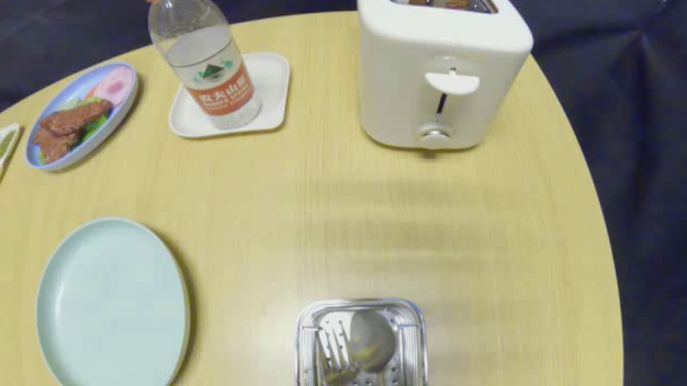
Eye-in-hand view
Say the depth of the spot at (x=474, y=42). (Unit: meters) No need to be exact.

0.20

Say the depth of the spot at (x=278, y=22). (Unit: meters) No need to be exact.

0.48

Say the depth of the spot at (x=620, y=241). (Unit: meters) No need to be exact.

0.51

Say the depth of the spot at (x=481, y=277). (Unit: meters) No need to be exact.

0.29

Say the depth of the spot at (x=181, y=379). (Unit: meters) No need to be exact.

0.25

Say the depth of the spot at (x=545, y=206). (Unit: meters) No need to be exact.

0.32

